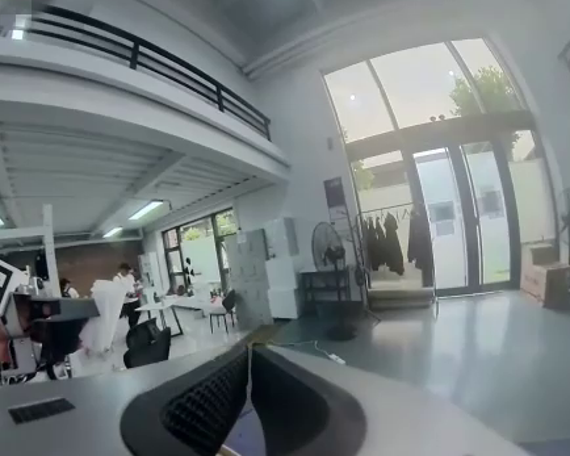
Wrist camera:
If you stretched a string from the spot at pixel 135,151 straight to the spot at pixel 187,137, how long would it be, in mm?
around 895 mm
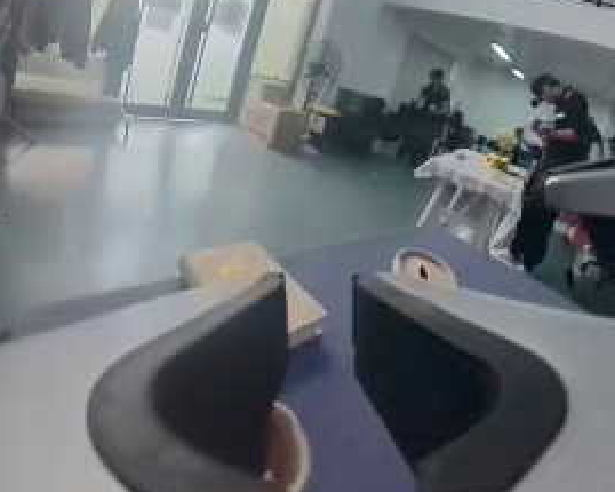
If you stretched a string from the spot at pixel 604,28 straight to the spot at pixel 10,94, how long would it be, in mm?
around 6519 mm
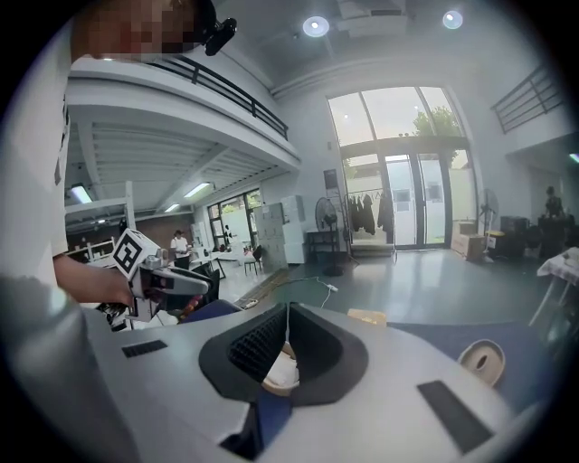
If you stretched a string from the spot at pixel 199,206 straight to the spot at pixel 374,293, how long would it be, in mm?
around 6365 mm
